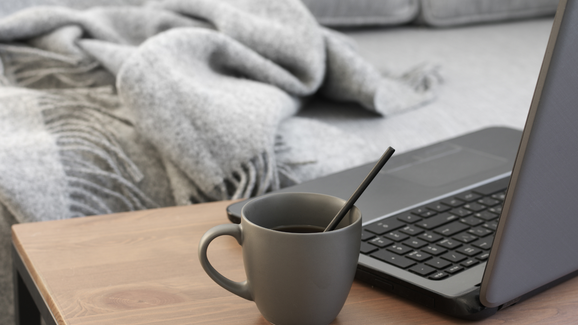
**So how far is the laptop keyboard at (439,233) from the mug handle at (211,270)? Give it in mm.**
The laptop keyboard at (439,233) and the mug handle at (211,270) are 201 millimetres apart.

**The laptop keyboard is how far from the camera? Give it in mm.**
The estimated depth of the laptop keyboard from the camera is 628 millimetres.

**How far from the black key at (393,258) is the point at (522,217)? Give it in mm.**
The direct distance between the point at (522,217) and the black key at (393,258) works out to 123 millimetres.

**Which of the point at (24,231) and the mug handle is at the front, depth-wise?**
Out of the point at (24,231) and the mug handle, closest to the camera is the mug handle.

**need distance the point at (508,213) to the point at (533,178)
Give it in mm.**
A string stretched from the point at (508,213) to the point at (533,178) would measure 27 millimetres.

